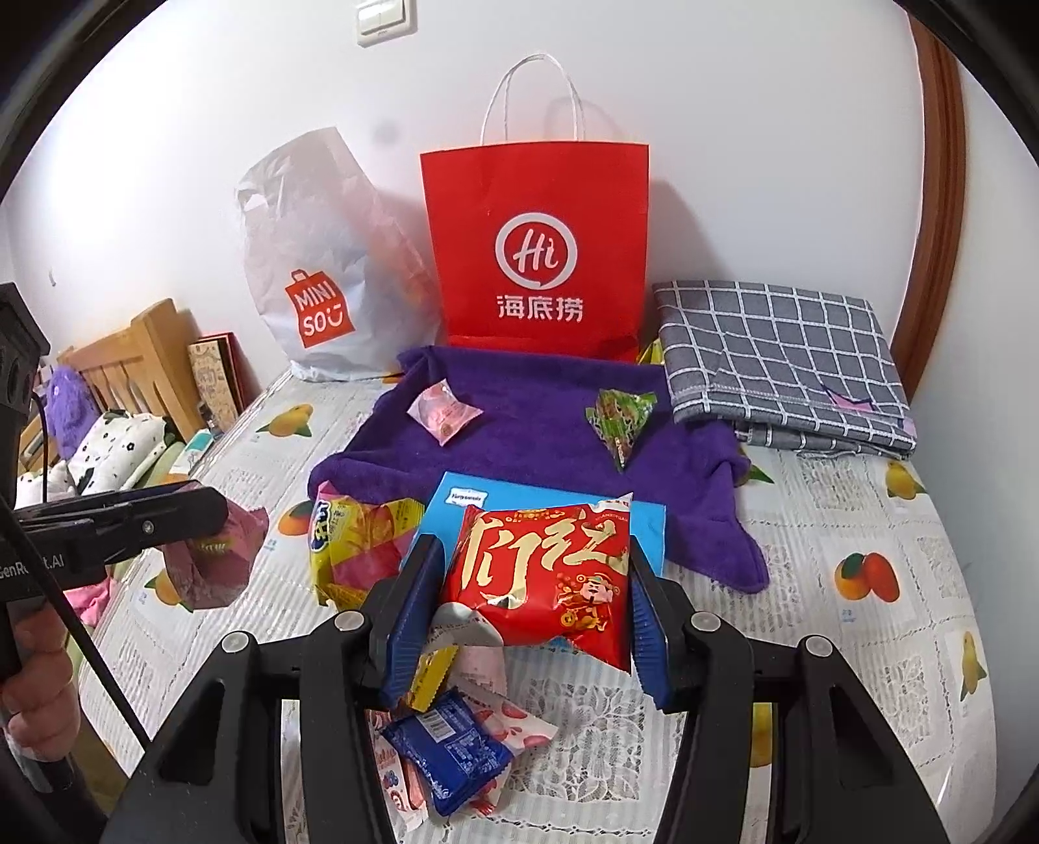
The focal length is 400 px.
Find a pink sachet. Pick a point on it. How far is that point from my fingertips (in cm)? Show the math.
Where the fingertips would meet: pixel (531, 551), depth ≈ 12.9 cm
Pink sachet: pixel (438, 411), depth ≈ 38.9 cm
Ahead = object depth - fingertip depth = 38.9 - 12.9 = 26.0 cm
Right of the fingertips ≈ -8.9 cm
Down from the fingertips ≈ -6.6 cm
Straight-line distance = √(ahead² + right² + down²) = √(26.0² + (-8.9)² + (-6.6)²) = 28.3 cm
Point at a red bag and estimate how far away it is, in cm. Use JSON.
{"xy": [539, 230], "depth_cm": 35.7}
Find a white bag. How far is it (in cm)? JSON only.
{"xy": [341, 288], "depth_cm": 39.9}
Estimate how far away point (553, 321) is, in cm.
42.3
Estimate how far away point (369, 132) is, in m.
0.402
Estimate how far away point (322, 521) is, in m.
0.244
